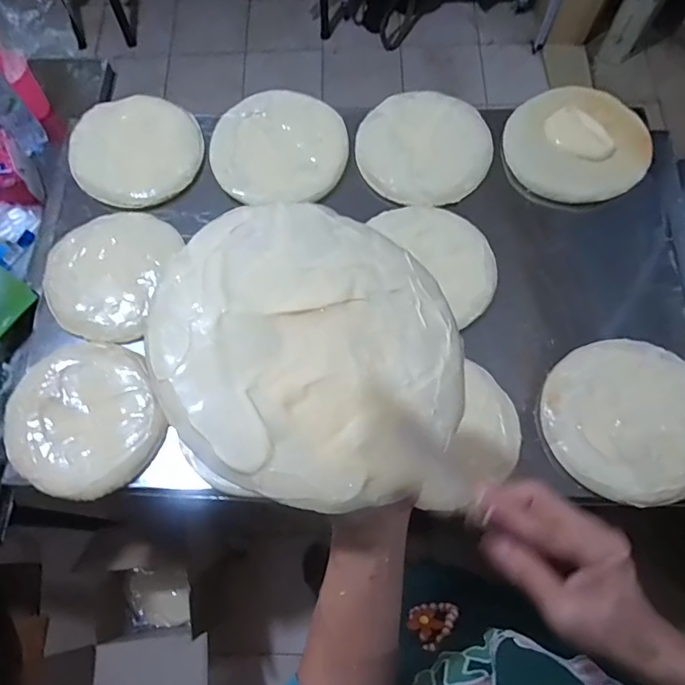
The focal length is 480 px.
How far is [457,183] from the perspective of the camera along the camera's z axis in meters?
0.735

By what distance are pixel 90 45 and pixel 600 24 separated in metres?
1.906

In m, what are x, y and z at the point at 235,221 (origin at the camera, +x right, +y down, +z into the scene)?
(-0.067, -0.073, 0.303)

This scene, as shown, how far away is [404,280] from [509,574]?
19.5 centimetres

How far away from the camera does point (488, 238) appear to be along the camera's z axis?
2.348 ft

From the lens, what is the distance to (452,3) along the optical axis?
200.1 centimetres

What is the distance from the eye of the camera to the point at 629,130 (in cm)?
75.7

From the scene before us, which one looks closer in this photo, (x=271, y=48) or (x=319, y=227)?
(x=319, y=227)

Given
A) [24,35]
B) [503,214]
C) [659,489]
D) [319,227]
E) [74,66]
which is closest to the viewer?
[319,227]

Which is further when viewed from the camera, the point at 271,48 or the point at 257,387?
the point at 271,48

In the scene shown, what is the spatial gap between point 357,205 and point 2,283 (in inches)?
21.05

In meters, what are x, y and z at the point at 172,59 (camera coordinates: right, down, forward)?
(-0.661, -1.072, 1.948)

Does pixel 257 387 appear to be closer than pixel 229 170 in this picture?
Yes

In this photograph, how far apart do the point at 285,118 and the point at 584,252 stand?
1.605 feet

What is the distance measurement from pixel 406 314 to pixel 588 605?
0.203 m

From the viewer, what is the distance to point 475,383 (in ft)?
1.994

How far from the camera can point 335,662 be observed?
27.6 centimetres

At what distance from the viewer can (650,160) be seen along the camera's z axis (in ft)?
2.460

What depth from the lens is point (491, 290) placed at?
67.5 cm

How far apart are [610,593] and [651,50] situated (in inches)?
100.10

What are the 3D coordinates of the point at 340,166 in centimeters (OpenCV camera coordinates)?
(-0.5, -25.9, 75.6)

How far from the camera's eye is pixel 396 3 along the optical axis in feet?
6.303

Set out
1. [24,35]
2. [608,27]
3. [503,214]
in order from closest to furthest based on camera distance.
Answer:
[503,214] < [24,35] < [608,27]
